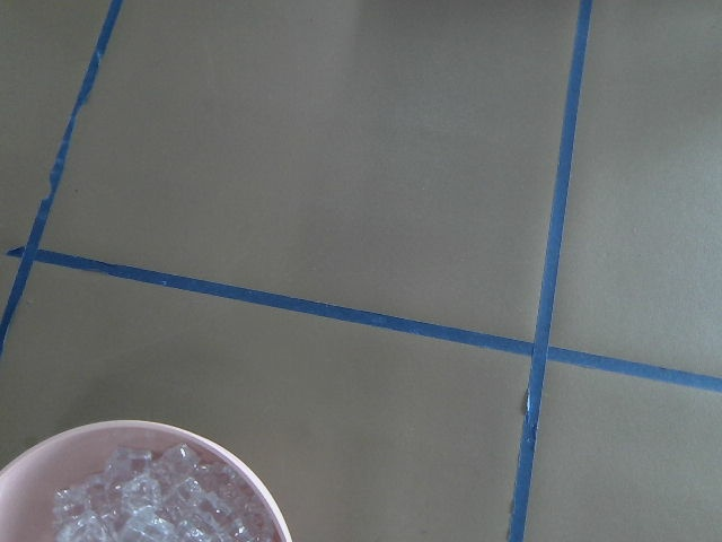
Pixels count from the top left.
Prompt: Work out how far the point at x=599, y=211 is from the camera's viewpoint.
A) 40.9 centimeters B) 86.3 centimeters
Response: A) 40.9 centimeters

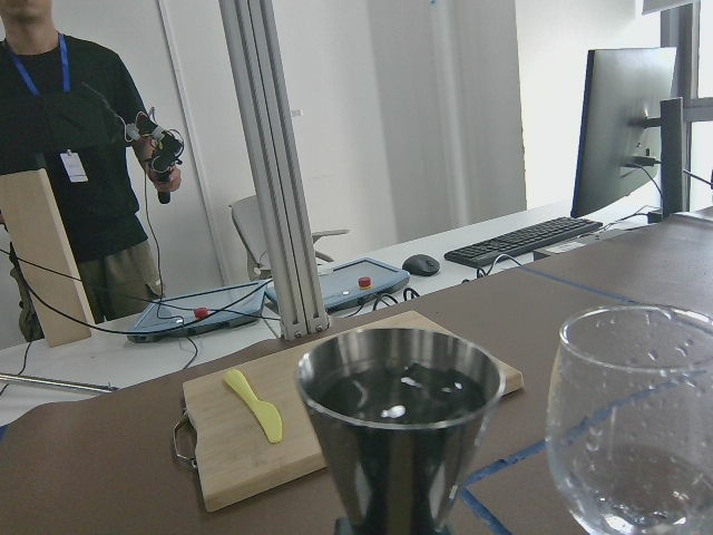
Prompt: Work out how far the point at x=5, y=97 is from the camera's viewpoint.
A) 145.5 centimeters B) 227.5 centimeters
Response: A) 145.5 centimeters

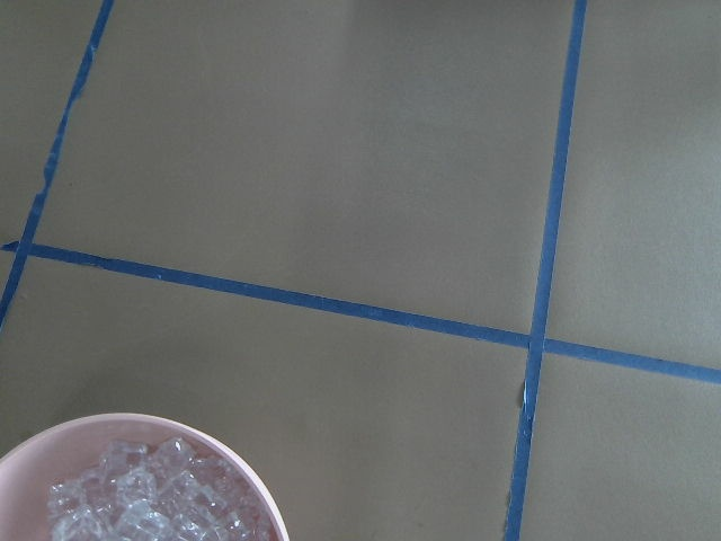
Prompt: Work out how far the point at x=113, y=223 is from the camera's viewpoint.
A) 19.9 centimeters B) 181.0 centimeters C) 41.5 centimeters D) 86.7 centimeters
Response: C) 41.5 centimeters

